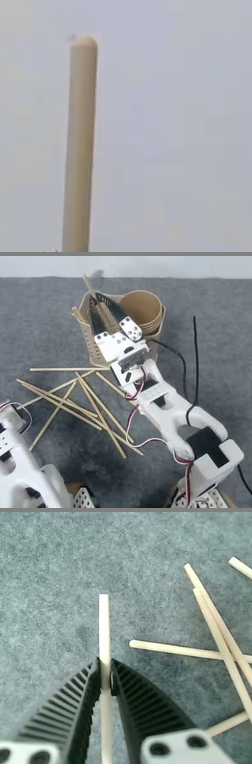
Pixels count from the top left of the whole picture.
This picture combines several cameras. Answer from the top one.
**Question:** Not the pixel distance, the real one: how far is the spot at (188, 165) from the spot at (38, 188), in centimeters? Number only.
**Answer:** 11.6

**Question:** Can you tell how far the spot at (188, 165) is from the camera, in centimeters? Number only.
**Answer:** 38.4

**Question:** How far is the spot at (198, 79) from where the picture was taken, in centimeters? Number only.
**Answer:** 39.4

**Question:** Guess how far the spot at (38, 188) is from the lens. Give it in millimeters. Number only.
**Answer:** 423

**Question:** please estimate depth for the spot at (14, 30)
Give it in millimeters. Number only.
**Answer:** 462

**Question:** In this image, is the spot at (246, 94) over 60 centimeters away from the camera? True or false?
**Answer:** false

